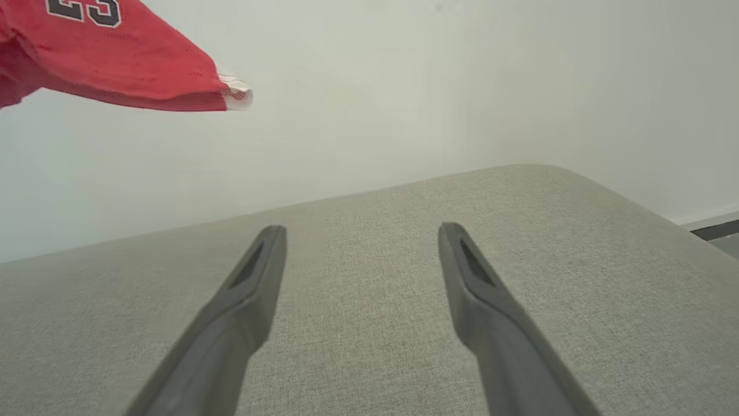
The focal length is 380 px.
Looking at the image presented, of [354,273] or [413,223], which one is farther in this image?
[413,223]

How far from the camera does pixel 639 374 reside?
206 millimetres

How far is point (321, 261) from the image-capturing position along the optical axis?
341 millimetres

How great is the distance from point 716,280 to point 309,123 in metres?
0.512

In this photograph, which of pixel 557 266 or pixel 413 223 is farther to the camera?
pixel 413 223

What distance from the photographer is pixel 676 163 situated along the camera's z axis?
703mm

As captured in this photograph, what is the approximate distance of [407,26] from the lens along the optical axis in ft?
1.843

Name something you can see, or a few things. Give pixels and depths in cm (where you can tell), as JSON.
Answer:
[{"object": "garment", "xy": [32, 33]}, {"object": "pale wall", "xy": [500, 33], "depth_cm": 58.0}]

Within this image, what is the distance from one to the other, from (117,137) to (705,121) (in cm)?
99.5

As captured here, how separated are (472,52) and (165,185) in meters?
0.516

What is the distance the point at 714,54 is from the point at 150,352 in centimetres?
90.6

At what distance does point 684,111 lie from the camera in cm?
66.3

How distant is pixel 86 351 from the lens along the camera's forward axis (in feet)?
0.896

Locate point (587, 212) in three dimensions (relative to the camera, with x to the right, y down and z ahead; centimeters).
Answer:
(21.7, 0.4, 37.3)

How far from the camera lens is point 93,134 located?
0.560 metres

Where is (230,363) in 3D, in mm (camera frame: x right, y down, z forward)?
(-27, 30, 73)

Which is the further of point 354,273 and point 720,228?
point 720,228

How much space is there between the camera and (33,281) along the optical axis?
378 mm
